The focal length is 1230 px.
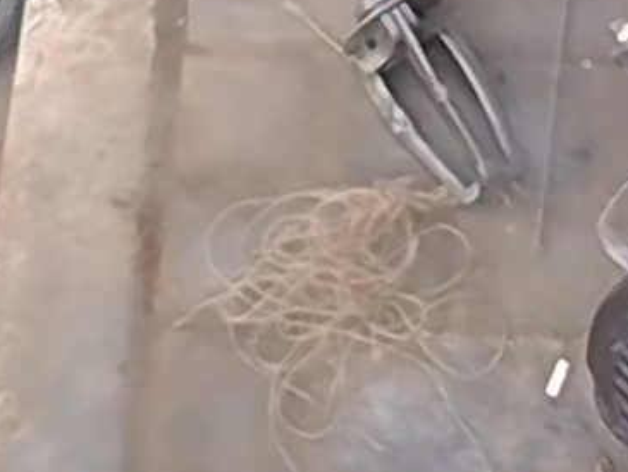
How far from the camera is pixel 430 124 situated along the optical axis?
1058mm

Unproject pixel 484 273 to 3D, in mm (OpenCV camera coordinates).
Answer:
(143, 31, 1020)

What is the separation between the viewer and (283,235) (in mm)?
1036

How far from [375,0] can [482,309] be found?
0.283m

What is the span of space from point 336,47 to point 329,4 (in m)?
0.050

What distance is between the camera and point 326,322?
3.298ft

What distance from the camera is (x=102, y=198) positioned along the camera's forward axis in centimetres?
106.4

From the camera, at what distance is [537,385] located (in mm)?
983

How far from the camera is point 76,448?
39.16 inches

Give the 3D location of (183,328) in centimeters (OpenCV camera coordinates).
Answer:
(-10.5, 7.5, 102.2)

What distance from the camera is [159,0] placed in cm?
114.6

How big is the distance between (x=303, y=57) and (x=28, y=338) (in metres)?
0.335

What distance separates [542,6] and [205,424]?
0.481 meters

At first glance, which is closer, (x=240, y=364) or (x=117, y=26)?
(x=240, y=364)

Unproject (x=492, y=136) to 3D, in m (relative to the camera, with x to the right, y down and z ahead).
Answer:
(0.155, -0.086, 1.054)

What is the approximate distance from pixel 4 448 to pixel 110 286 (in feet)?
0.494

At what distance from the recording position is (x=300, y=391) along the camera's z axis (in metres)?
0.994

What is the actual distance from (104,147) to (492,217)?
13.59 inches

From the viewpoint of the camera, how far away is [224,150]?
42.13 inches
